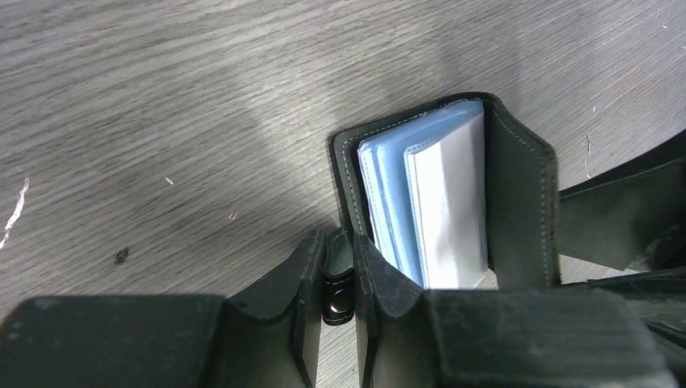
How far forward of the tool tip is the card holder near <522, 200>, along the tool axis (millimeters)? 12 millimeters
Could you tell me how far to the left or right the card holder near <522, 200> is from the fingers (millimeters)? right: 80 millimeters
